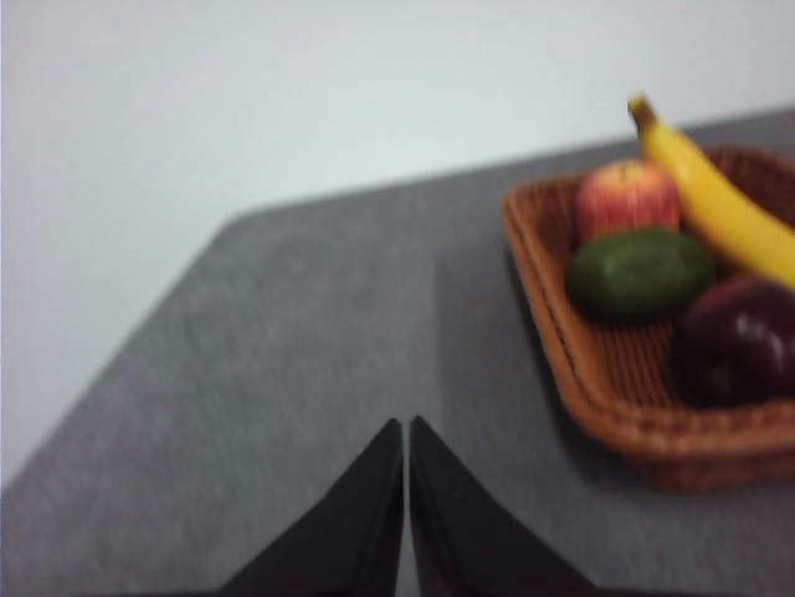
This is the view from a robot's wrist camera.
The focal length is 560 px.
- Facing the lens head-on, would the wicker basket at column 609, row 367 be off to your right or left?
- left
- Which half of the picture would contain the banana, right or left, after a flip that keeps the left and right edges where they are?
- right
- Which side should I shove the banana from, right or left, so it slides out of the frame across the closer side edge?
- left
